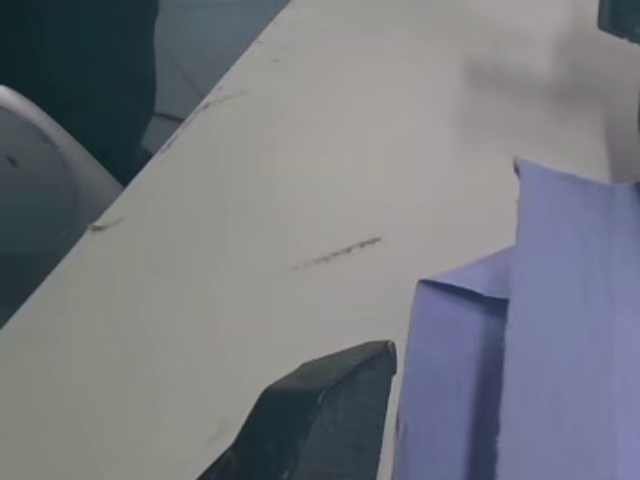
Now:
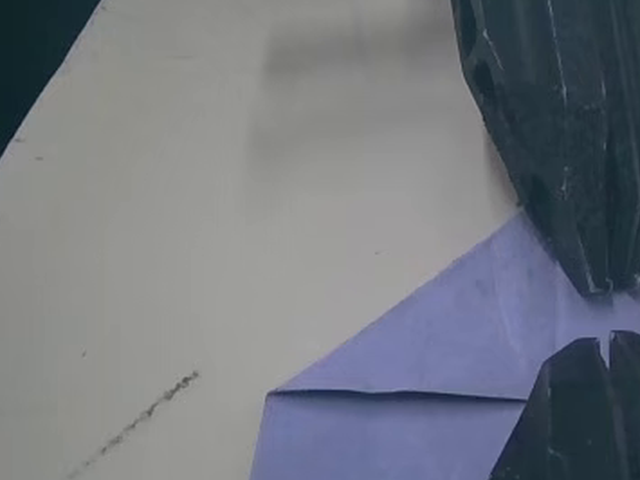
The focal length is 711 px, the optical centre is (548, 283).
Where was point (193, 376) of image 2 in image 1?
[378, 239]
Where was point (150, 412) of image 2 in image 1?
[349, 250]
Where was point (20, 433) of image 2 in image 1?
[255, 231]
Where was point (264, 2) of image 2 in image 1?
[442, 14]
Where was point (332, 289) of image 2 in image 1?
[479, 219]
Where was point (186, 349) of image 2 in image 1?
[376, 220]
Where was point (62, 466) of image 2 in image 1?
[285, 262]
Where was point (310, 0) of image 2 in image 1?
[475, 27]
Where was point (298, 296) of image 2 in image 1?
[456, 215]
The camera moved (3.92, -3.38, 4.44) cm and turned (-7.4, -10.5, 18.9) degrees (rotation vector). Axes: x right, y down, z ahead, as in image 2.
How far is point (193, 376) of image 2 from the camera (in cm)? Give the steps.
In image 1: (378, 239)
Lens distortion: small
Corrected for the turn = (378, 239) rotated by (7.4, 10.5, -18.9) degrees = (488, 185)
Shift in x = 488 - 193 = 295 px
Pixels from centre = 488 - 548 = -60 px
Depth = (focal length * move right - pixels from centre * move ahead) / shift = (711 * 3.92 - (-60) * 4.44) / 295 = (2787.12 - (-266.4)) / 295 = 3053.52 / 295 = 10.4 cm
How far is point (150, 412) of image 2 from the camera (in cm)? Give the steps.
In image 1: (349, 250)
Lens distortion: small
Corrected for the turn = (349, 250) rotated by (7.4, 10.5, -18.9) degrees = (466, 205)
Shift in x = 466 - 150 = 316 px
Pixels from centre = 466 - 548 = -82 px
Depth = (focal length * move right - pixels from centre * move ahead) / shift = (711 * 3.92 - (-82) * 4.44) / 316 = (2787.12 - (-364.08)) / 316 = 3151.2 / 316 = 10.0 cm
